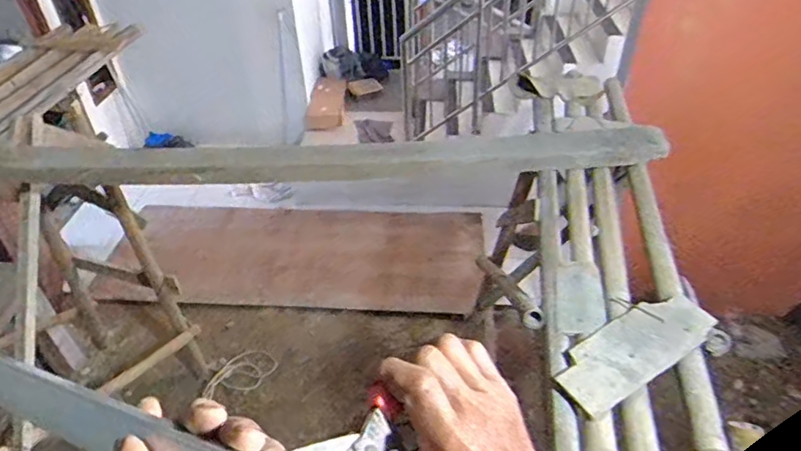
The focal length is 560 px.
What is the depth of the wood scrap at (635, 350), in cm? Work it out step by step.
Edge pixels: (567, 396), (697, 306)
Physical size ≈ 31.2 cm
Size in the image = √((697 - 567)² + (396 - 306)²) = 158 px
Depth = focal length · physical size / size in the image = 560 · 31.2 / 158 = 110.6 cm
